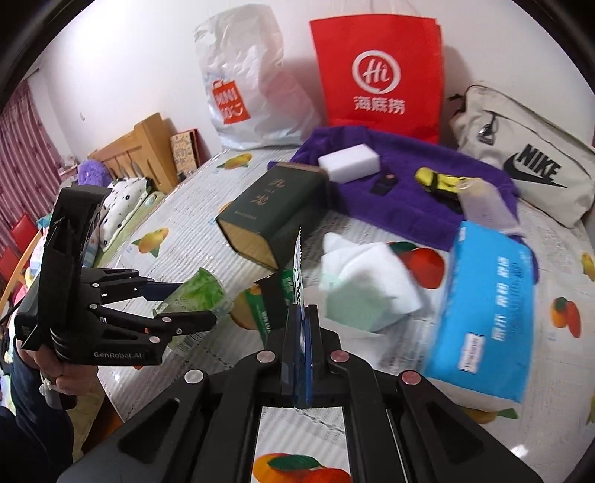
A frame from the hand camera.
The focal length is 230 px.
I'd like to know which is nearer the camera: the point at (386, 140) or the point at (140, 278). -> the point at (140, 278)
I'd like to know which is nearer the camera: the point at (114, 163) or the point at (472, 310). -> the point at (472, 310)
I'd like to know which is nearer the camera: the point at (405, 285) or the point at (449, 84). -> the point at (405, 285)
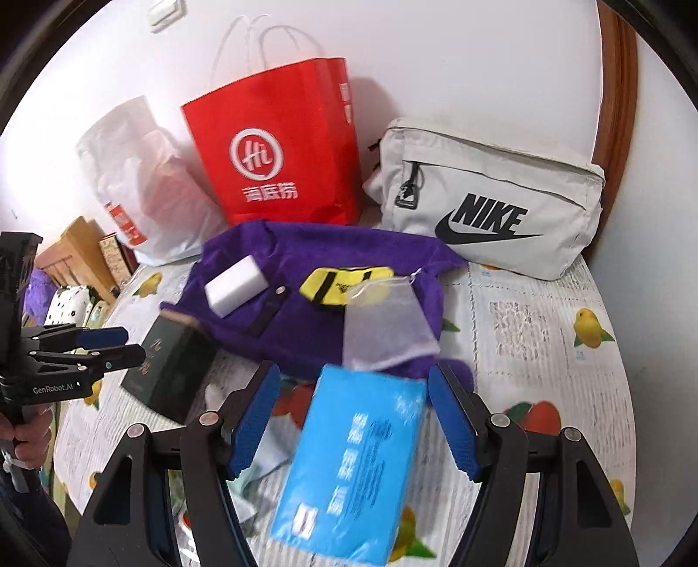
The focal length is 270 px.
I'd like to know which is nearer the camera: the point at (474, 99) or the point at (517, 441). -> the point at (517, 441)
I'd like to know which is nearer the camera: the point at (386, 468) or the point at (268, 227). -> the point at (386, 468)
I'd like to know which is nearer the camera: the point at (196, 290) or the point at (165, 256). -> the point at (196, 290)
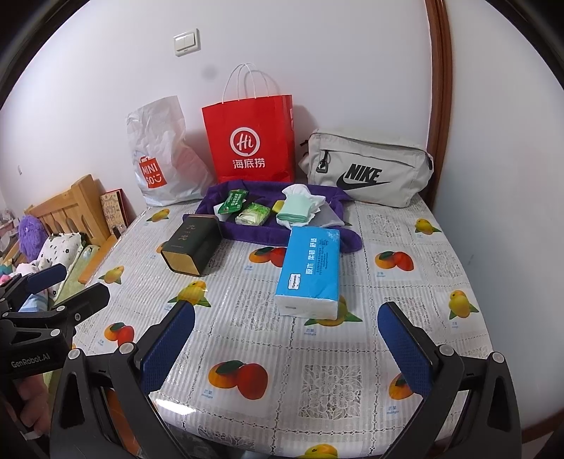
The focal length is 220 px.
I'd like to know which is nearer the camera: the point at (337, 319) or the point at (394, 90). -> the point at (337, 319)
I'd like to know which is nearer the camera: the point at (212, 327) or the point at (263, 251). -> the point at (212, 327)
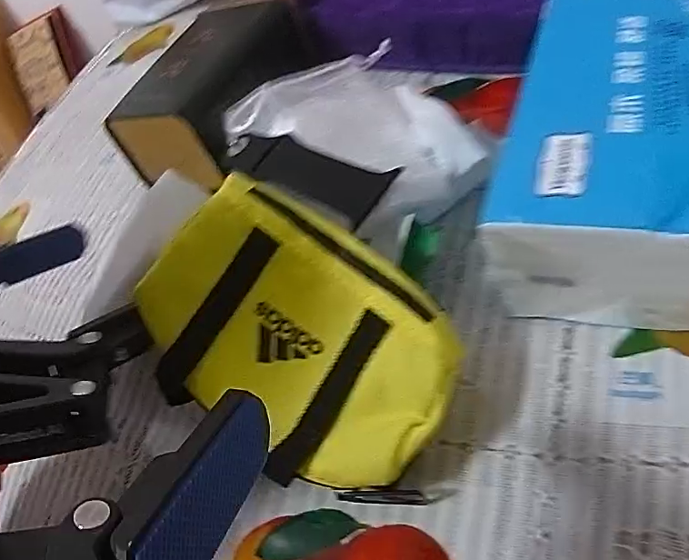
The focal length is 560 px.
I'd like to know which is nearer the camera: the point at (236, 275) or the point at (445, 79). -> the point at (236, 275)
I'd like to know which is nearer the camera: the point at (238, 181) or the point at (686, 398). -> the point at (686, 398)
